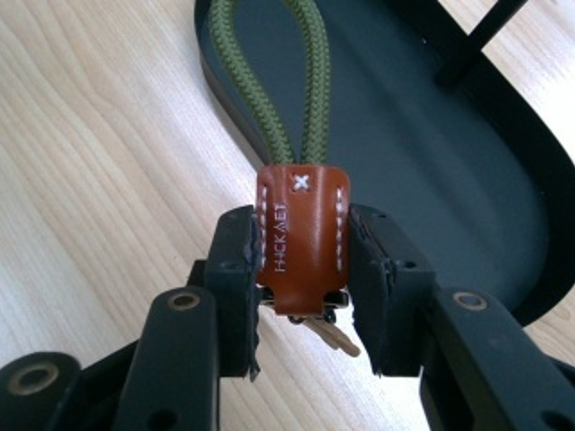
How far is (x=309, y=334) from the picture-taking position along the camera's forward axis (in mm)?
232

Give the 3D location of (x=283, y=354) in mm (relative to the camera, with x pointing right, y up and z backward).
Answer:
(-3, -81, -227)

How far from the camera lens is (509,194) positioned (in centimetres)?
26.6

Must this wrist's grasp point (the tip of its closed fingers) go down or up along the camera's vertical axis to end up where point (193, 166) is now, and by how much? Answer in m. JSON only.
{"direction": "up", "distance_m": 0.038}

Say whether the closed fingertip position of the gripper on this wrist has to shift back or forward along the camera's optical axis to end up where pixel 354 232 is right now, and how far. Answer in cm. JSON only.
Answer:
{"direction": "back", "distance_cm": 2.1}

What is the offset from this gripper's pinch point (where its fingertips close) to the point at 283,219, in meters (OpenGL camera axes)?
(-0.005, 0.005, 0.020)

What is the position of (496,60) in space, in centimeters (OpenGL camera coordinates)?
(15.5, 11.5, -29.5)

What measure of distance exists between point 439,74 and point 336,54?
0.07 meters

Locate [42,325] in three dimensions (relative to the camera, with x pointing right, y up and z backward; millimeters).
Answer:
(-139, -63, -214)

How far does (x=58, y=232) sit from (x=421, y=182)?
0.754 ft

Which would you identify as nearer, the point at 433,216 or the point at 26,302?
the point at 26,302

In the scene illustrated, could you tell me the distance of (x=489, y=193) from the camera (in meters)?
0.27

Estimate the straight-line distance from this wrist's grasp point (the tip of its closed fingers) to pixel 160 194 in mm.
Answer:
152

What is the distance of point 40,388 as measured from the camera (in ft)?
0.17

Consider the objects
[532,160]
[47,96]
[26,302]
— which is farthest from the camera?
[532,160]

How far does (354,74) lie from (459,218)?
0.12 m

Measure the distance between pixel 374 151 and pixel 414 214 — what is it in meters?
0.05

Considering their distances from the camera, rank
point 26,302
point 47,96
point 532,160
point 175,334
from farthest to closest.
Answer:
point 532,160
point 47,96
point 26,302
point 175,334

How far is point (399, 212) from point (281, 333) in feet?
0.35

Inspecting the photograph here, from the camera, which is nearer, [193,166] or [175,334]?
[175,334]

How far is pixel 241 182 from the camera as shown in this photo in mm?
247

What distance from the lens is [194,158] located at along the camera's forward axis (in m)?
0.25

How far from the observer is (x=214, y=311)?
0.07 metres

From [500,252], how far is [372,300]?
0.21 metres

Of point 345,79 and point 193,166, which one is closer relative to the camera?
point 193,166

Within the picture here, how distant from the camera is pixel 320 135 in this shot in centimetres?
9.5

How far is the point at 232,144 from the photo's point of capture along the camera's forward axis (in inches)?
9.94
